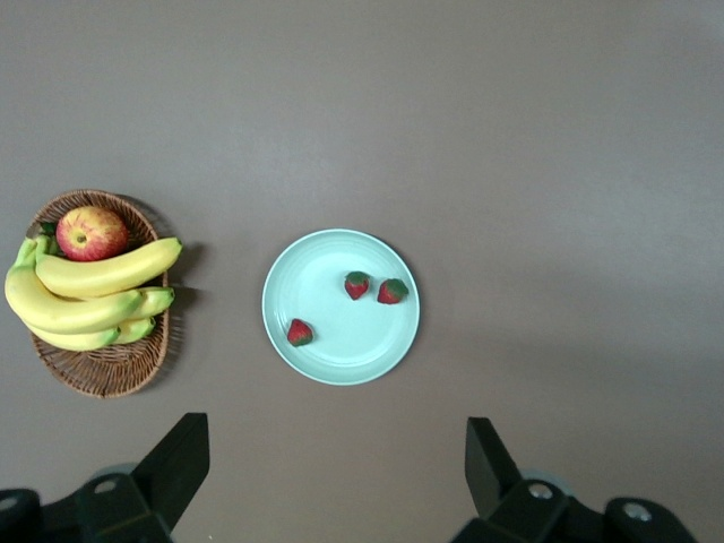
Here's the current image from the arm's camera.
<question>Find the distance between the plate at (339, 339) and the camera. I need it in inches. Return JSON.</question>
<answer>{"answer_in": 22.5}</answer>
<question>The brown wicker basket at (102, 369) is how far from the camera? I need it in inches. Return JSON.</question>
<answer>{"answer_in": 24.0}</answer>
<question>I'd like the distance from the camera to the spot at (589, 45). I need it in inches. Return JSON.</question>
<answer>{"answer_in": 19.6}</answer>
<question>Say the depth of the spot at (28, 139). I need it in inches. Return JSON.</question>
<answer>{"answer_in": 23.2}</answer>
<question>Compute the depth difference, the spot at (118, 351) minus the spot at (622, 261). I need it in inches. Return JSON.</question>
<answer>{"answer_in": 3.3}</answer>
